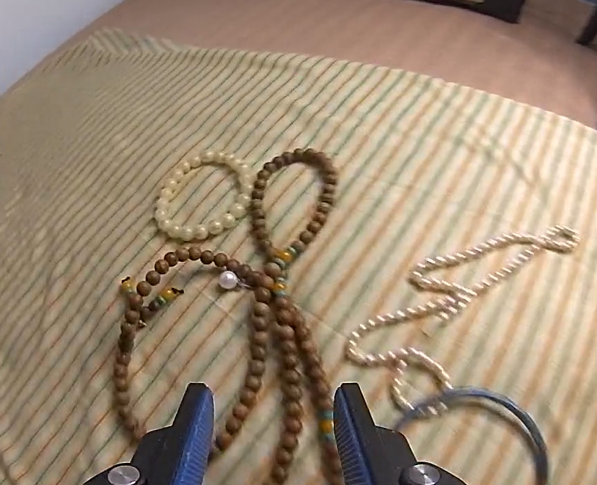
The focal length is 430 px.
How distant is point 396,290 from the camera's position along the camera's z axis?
0.18m

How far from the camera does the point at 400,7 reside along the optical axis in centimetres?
33.6

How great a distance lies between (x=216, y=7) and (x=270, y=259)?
0.32 meters

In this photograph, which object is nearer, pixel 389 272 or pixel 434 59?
pixel 389 272

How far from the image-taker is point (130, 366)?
180 mm

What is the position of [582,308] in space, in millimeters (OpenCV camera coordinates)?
(131, 26, 161)

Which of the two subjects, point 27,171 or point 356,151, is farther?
point 27,171

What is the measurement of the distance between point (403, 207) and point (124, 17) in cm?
40.9

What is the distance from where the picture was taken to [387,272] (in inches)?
7.33

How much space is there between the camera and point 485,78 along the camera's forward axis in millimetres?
263

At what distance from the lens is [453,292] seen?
17.6cm

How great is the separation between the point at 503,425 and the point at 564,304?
64 mm

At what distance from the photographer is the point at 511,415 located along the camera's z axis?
0.14 metres

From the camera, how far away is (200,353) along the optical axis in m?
0.18

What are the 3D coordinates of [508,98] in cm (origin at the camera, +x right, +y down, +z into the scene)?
(13.6, -9.5, 24.0)

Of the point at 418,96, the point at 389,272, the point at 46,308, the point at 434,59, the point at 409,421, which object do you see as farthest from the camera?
the point at 434,59

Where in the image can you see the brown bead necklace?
(282, 351)

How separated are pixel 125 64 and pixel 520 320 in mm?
362
